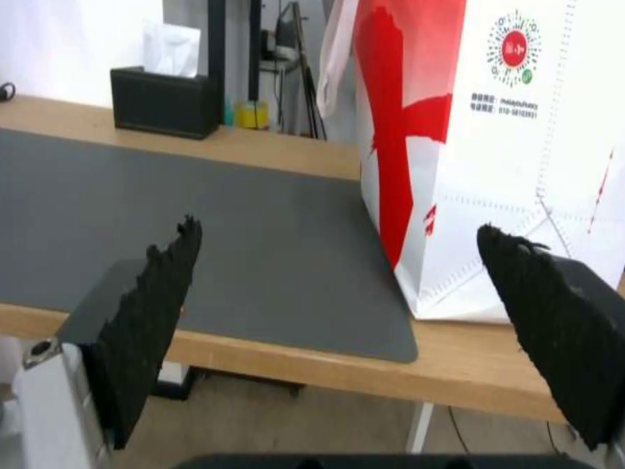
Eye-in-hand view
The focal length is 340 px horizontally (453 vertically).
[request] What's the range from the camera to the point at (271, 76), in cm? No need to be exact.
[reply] Roughly 188 centimeters.
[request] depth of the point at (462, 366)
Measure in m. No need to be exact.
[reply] Roughly 0.31 meters.
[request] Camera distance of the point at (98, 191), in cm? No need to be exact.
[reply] It's 49 centimeters away.
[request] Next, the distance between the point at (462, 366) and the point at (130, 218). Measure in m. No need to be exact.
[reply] I'd say 0.41 meters.
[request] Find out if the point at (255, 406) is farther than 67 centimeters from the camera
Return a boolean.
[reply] true
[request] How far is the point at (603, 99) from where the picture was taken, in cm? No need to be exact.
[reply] The camera is 29 centimeters from the point at (603, 99).
